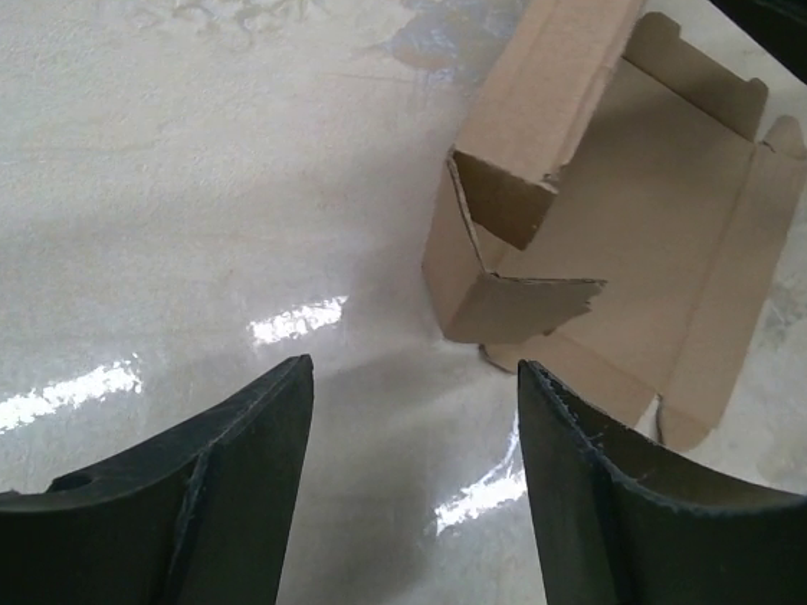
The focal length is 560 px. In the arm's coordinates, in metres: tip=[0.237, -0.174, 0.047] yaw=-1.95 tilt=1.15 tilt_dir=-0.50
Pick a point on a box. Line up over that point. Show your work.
Box: pixel (610, 183)
Where the gripper would land: (387, 389)
Error right in the image ≈ 0.091 m
Error up in the image ≈ 0.087 m
Image right, in the arm's axes = (cos(yaw), sin(yaw)) = (cos(-1.95), sin(-1.95)) = (-0.370, -0.929)
Image up, in the arm's axes = (-sin(yaw), cos(yaw)) = (0.929, -0.370)
Move = error right × image right + error up × image up = 0.091 × (-0.370, -0.929) + 0.087 × (0.929, -0.370) = (0.047, -0.117) m
Goal = tip + move = (0.237, -0.174) + (0.047, -0.117) = (0.284, -0.291) m
Distance to move = √(0.047² + (-0.117)²) = 0.126 m
Already lined up (within 0.02 m)? 0.126 ≥ 0.02, so no
